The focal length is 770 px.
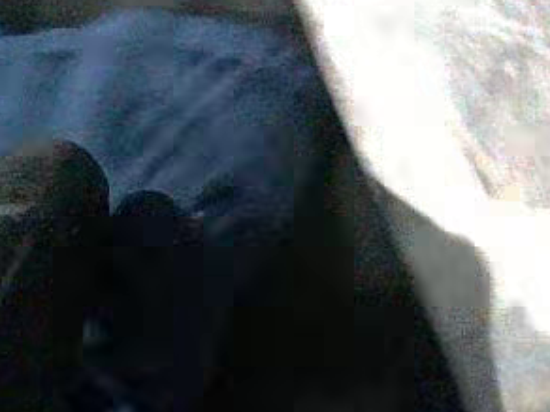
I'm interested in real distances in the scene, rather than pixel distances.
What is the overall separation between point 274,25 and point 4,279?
0.07 meters

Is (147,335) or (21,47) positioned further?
(21,47)

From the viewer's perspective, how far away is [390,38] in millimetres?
738

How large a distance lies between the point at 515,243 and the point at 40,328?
2.026ft

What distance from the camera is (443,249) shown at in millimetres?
666

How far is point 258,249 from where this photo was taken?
0.11 meters

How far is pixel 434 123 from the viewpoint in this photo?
2.297ft

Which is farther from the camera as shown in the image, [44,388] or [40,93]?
[40,93]

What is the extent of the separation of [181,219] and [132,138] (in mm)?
21

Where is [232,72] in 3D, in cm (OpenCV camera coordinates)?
(-0.7, -2.1, 11.9)

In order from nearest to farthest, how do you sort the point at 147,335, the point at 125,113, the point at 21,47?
the point at 147,335, the point at 125,113, the point at 21,47

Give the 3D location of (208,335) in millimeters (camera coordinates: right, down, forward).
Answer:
(-9, 17, 102)

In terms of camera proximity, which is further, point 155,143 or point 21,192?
point 155,143

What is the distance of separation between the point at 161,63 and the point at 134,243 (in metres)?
0.04

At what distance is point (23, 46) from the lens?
15.9 cm

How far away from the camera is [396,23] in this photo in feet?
2.43

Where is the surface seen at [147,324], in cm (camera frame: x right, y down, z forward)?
(-1.6, 1.5, 9.9)

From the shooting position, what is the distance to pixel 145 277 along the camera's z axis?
100 mm

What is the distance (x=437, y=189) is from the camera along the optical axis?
0.68 meters

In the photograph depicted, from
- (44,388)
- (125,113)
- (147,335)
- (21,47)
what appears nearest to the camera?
(44,388)

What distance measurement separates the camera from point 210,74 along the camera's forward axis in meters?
0.12

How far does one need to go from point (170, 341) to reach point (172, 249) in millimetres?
12
